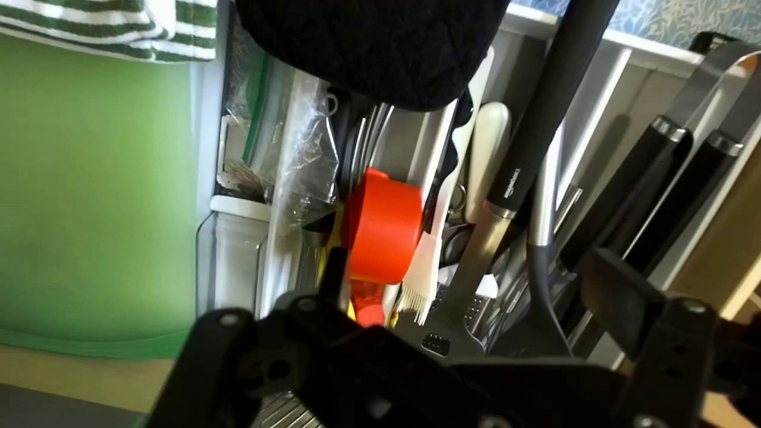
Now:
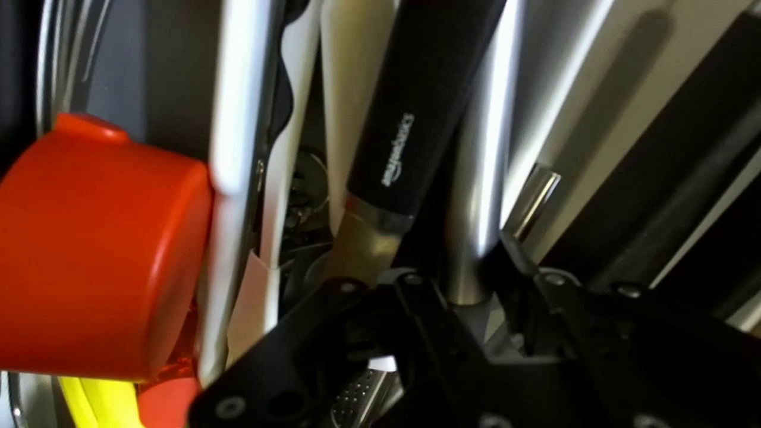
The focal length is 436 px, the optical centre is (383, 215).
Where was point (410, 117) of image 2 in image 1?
[518, 170]
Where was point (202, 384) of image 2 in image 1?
[385, 307]
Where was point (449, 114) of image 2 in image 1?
[534, 167]
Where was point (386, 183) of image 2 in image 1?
[506, 196]
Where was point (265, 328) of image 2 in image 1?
[431, 271]
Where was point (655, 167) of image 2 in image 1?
[621, 186]
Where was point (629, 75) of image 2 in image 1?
[612, 143]
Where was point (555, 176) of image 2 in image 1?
[580, 189]
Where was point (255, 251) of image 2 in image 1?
[427, 231]
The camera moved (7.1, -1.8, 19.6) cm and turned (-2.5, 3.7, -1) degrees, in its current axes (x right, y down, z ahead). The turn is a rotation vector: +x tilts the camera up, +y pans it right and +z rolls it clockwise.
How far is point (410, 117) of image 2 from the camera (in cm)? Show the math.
Match in image 1: (518, 170)
Lens distortion: small
With the camera's turn undone = (518, 170) rotated by (2.5, -3.7, 1) degrees = (489, 154)
Parallax in x = 489 - 410 = 79 px
Pixels from centre = 489 - 383 = 106 px
Depth = (focal length * move right - pixels from centre * move ahead) / parallax = (436 * 7.1 - 106 * 19.6) / 79 = (3095.6 - 2077.6) / 79 = 1018 / 79 = 12.9 cm
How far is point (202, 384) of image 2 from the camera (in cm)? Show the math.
Match in image 1: (385, 307)
Lens distortion: small
With the camera's turn undone = (385, 307) rotated by (2.5, -3.7, 1) degrees = (355, 287)
Parallax in x = 355 - 202 = 153 px
Pixels from centre = 355 - 383 = -28 px
Depth = (focal length * move right - pixels from centre * move ahead) / parallax = (436 * 7.1 - (-28) * 19.6) / 153 = (3095.6 - (-548.8)) / 153 = 3644.4 / 153 = 23.8 cm
